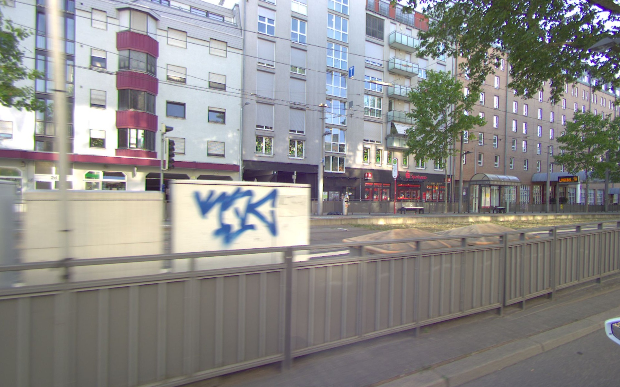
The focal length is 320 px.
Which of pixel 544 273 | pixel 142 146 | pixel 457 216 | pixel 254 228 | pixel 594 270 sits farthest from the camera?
pixel 142 146

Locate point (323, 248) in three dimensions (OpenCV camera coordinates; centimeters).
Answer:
(33, 151, 952)

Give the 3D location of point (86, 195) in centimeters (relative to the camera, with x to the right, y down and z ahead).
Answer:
(-1613, -3, 2264)

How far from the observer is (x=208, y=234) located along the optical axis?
2.42 m

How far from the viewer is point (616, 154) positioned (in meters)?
37.7

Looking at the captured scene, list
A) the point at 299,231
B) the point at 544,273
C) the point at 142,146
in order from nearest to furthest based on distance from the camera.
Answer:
the point at 299,231 → the point at 544,273 → the point at 142,146

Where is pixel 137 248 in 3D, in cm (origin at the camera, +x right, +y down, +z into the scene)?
(-122, 35, 221)

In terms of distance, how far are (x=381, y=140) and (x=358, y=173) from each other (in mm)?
4976

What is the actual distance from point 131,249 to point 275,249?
1.05m

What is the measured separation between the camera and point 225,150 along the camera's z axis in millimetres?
27462

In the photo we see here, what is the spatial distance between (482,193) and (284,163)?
17.6m

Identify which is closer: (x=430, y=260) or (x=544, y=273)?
(x=430, y=260)

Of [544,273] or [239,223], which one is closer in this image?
[239,223]

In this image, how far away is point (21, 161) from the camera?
20901 millimetres

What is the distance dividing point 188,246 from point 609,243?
652 centimetres

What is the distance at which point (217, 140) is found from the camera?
27091mm

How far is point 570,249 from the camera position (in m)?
4.70

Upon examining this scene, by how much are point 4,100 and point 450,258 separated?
15.5 metres

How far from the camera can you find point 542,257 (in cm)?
429

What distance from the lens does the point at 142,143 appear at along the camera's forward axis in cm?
2373

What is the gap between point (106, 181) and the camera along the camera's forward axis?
76.4 ft

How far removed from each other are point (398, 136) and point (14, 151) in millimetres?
32898

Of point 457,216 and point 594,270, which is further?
point 457,216
